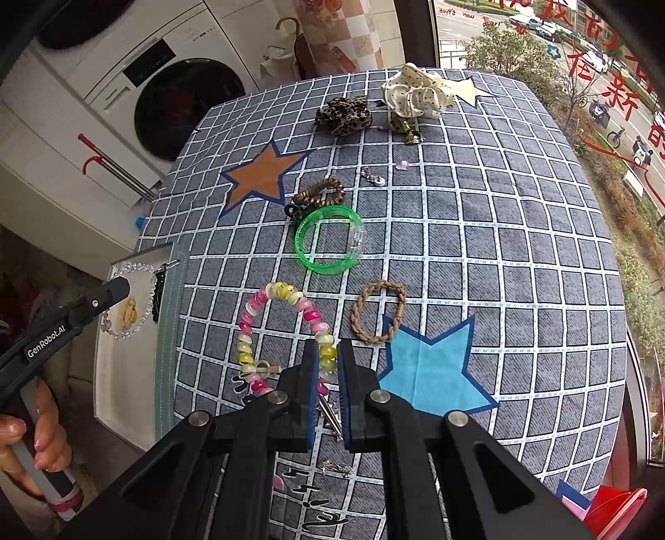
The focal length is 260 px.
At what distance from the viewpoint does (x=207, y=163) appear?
40.6 cm

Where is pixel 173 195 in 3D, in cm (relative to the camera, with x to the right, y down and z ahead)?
(-29.3, -17.1, 40.9)

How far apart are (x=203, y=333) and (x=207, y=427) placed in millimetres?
253

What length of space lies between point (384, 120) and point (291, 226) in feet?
0.728

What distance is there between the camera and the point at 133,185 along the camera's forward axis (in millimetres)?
781

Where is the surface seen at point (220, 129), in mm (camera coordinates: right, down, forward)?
(-233, -341, 459)

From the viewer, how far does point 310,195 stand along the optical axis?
0.983ft

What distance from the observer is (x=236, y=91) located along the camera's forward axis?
2.635ft

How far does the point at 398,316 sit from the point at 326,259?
0.319 feet

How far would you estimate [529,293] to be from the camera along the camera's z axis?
19.3 cm

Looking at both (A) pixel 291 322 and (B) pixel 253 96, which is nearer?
(A) pixel 291 322

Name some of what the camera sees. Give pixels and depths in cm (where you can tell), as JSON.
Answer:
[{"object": "green bangle", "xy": [328, 241]}, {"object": "white dotted scrunchie", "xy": [416, 92], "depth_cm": 24.3}, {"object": "pink-yellow spiral hair tie", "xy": [287, 328]}, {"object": "brown spiral tie", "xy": [320, 195]}, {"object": "bracelet", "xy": [137, 299]}, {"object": "tan braided band", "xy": [378, 312]}]

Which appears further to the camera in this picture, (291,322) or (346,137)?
(346,137)

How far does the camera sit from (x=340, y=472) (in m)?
0.191

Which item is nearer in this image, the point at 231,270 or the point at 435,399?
the point at 435,399

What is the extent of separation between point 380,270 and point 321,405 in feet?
0.457

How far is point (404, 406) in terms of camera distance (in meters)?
0.070

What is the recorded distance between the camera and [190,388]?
26.4cm
